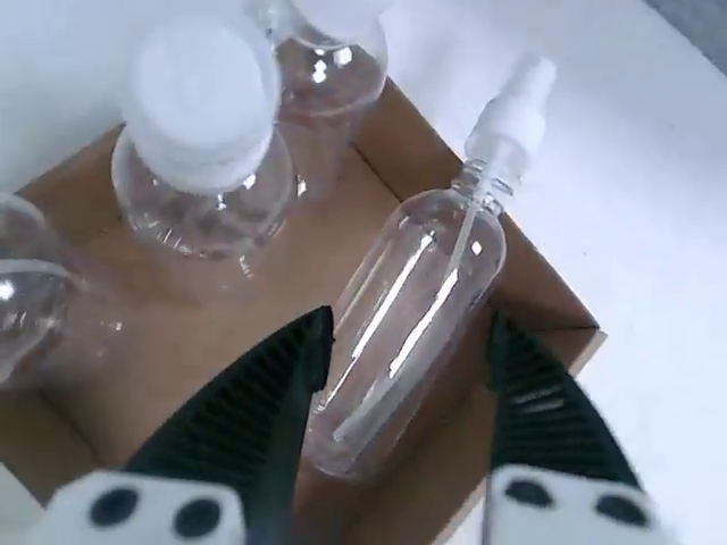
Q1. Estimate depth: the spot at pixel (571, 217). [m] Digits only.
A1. 0.266

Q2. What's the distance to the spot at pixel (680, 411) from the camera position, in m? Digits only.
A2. 0.254

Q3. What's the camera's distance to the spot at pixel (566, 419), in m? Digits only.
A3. 0.097

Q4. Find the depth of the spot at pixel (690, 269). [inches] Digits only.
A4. 11.0

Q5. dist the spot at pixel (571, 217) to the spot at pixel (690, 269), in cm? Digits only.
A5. 7.5

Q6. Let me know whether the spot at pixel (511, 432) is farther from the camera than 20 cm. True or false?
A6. False.

